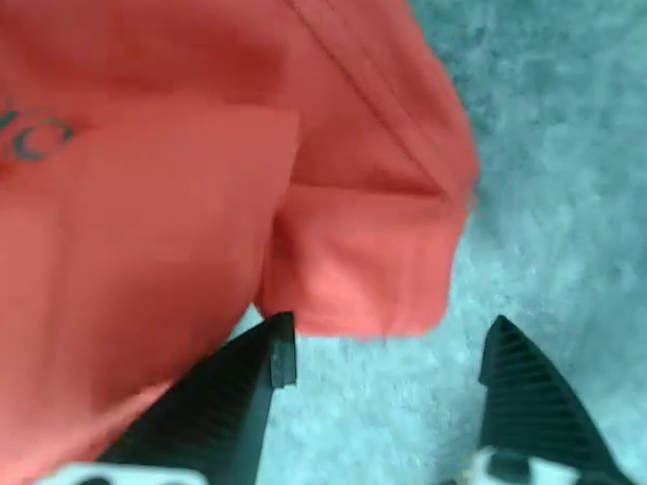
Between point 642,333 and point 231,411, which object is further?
point 642,333

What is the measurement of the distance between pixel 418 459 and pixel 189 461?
15.1 cm

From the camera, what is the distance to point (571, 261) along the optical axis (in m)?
0.148

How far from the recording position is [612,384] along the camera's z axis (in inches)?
7.44

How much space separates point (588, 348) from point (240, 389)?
13.5 centimetres

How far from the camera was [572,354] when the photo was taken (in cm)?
17.5

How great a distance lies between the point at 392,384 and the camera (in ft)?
0.574

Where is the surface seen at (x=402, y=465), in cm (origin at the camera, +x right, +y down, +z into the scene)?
(3.4, 9.7, 20.7)

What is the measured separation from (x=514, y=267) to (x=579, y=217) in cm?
2.3

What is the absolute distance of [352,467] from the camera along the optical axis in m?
0.204

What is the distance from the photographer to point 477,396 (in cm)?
18.3

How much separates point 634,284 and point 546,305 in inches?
1.14

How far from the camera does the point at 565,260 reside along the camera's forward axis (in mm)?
148

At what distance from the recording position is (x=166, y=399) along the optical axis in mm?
95

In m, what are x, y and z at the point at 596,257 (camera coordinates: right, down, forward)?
(0.084, 0.004, 0.148)

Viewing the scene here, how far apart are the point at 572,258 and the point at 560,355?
4.6 centimetres

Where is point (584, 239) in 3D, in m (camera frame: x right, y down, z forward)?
(0.078, -0.001, 0.144)

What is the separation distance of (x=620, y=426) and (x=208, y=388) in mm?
193

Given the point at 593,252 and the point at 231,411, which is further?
the point at 593,252

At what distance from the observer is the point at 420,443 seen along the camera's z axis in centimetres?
19.9
